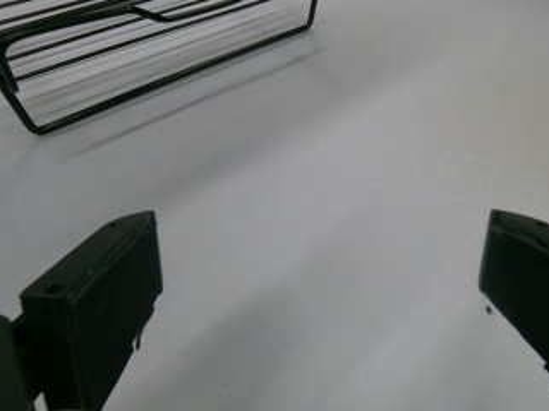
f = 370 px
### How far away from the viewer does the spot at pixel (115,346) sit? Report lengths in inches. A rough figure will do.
3 inches

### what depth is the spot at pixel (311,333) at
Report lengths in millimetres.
139 millimetres

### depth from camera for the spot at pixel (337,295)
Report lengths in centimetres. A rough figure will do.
15 centimetres

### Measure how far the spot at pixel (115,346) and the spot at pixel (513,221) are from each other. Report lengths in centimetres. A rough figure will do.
9 centimetres

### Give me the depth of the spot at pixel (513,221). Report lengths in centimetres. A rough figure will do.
8 centimetres

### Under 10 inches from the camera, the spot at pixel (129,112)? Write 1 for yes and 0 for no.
1

